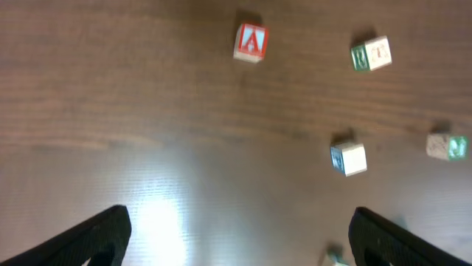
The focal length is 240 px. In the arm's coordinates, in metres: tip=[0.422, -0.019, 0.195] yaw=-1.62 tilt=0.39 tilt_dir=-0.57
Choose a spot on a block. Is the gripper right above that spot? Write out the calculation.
Block: pixel (253, 34)
Spot straight below the gripper: (204, 140)
Offset right in the image ≈ 0.050 m
Offset up in the image ≈ 0.118 m
Image right, in the arm's axes = (cos(yaw), sin(yaw)) = (cos(-1.62), sin(-1.62)) = (-0.049, -0.999)
Image up, in the arm's axes = (-sin(yaw), cos(yaw)) = (0.999, -0.049)
Move = offset right × image right + offset up × image up = 0.050 × (-0.049, -0.999) + 0.118 × (0.999, -0.049) = (0.115, -0.056) m
Target = tip + move = (0.422, -0.019) + (0.115, -0.056) = (0.537, -0.075) m
Length of the move = √(0.115² + (-0.056)²) = 0.128 m
Lined up (within 0.02 m)? 0.128 ≥ 0.02, so no
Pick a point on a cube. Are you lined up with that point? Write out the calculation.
Cube: pixel (371, 55)
Spot straight below the gripper: (204, 140)
Offset right in the image ≈ 0.193 m
Offset up in the image ≈ 0.104 m
Image right, in the arm's axes = (cos(yaw), sin(yaw)) = (cos(-1.62), sin(-1.62)) = (-0.049, -0.999)
Image up, in the arm's axes = (-sin(yaw), cos(yaw)) = (0.999, -0.049)
Move = offset right × image right + offset up × image up = 0.193 × (-0.049, -0.999) + 0.104 × (0.999, -0.049) = (0.094, -0.198) m
Target = tip + move = (0.422, -0.019) + (0.094, -0.198) = (0.516, -0.217) m
Length of the move = √(0.094² + (-0.198)²) = 0.219 m
Lined up (within 0.02 m)? 0.219 ≥ 0.02, so no
